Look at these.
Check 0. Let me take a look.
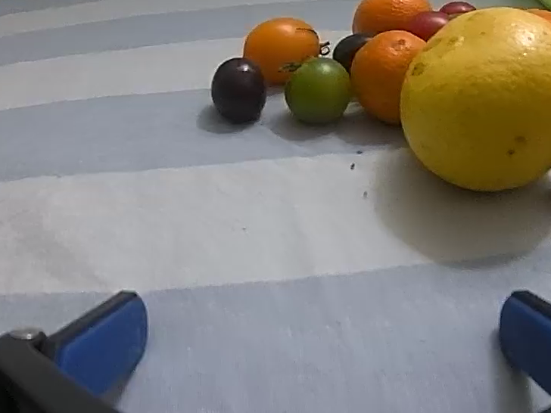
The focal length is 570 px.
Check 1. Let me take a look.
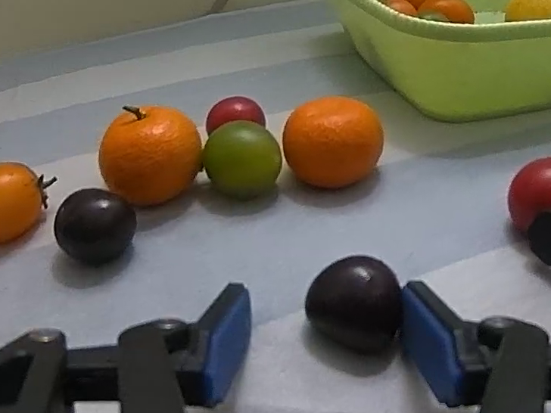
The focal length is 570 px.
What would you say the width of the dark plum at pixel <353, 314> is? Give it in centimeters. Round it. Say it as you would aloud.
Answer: three centimetres
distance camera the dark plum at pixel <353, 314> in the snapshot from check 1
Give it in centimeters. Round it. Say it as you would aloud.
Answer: fifteen centimetres
